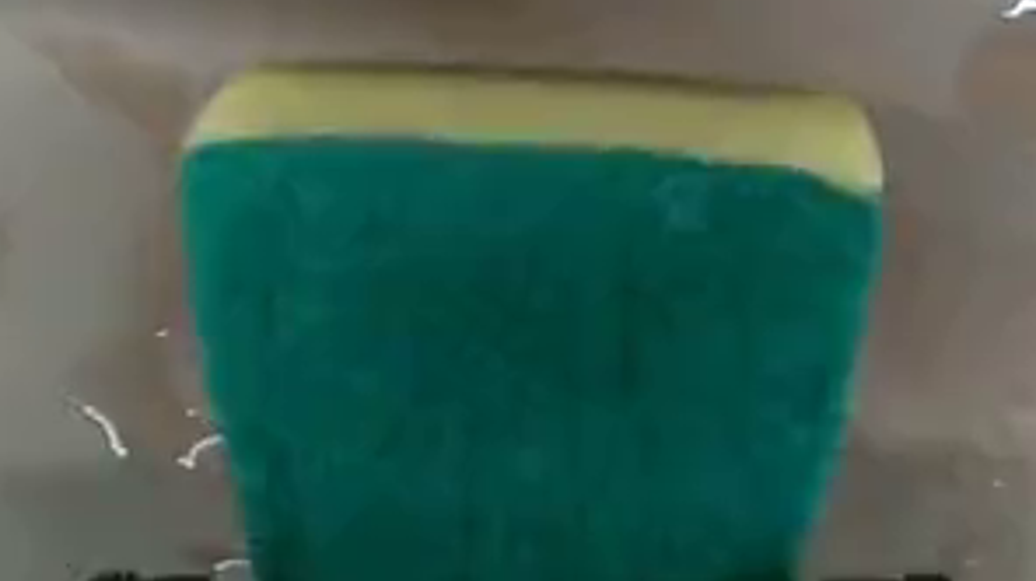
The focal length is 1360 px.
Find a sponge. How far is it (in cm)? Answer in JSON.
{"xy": [526, 327], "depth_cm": 12.5}
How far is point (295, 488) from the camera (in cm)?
13.3
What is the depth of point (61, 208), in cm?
15.5
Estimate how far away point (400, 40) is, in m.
0.148
